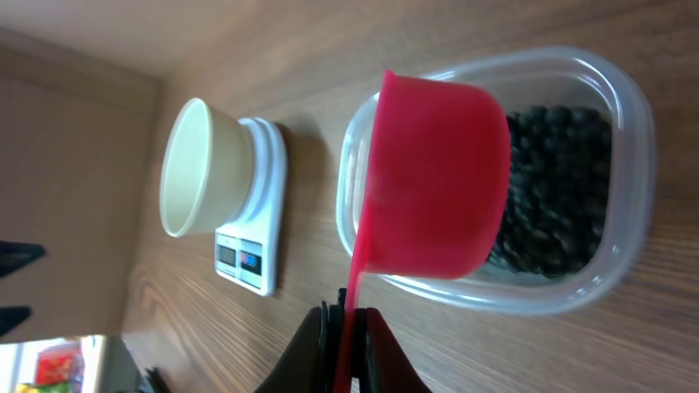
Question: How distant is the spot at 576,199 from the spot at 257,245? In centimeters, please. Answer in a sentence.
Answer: The vector from the spot at 257,245 to the spot at 576,199 has a length of 34.3 cm.

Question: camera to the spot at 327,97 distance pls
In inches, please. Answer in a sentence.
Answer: The z-distance from the camera to the spot at 327,97 is 15.8 in.

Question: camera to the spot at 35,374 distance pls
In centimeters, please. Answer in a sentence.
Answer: From the viewpoint of this photo, the spot at 35,374 is 209.6 cm away.

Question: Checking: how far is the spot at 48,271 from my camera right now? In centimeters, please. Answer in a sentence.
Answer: The estimated depth of the spot at 48,271 from the camera is 94.2 cm.

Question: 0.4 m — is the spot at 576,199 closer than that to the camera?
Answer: yes

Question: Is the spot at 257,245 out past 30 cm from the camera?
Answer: yes

